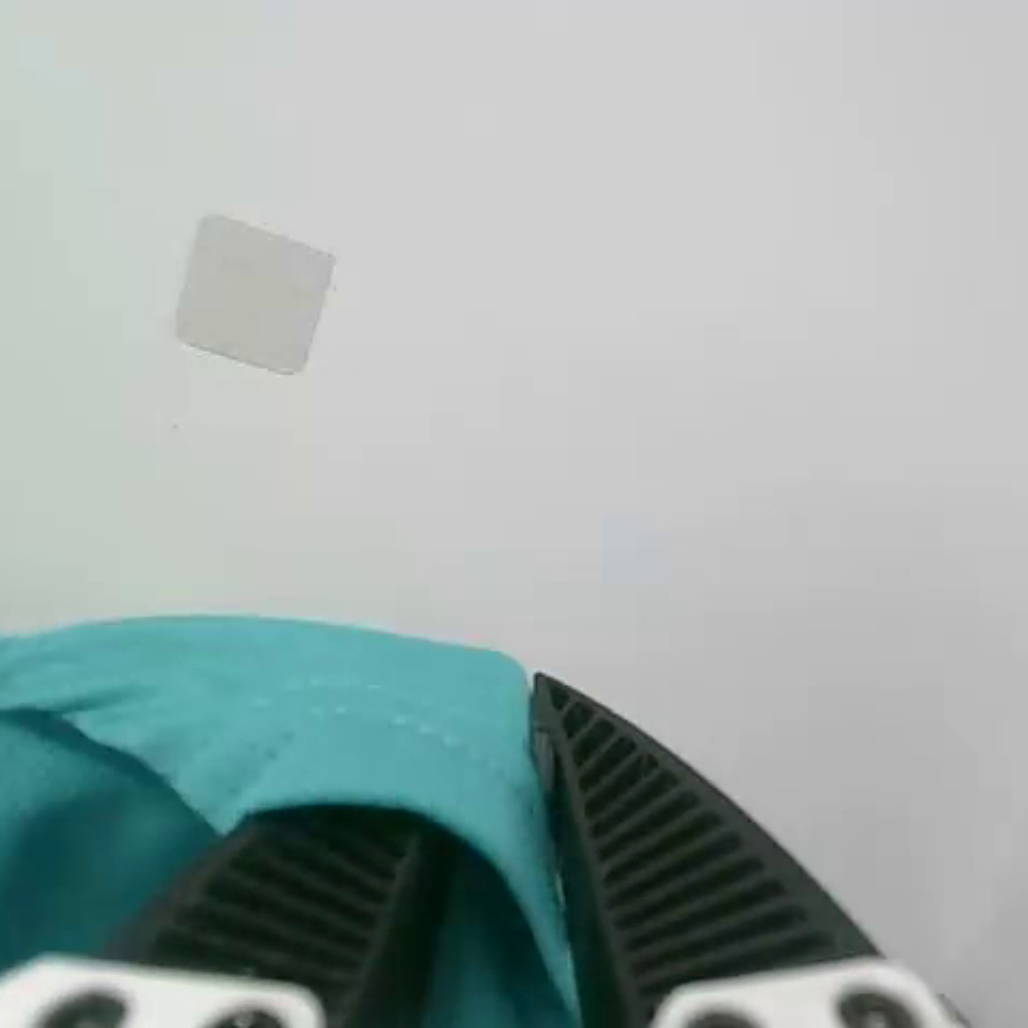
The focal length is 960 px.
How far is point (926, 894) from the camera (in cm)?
64.2
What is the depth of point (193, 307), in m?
0.425
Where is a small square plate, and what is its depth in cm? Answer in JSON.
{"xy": [255, 292], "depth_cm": 42.8}
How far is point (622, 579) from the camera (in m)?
0.513
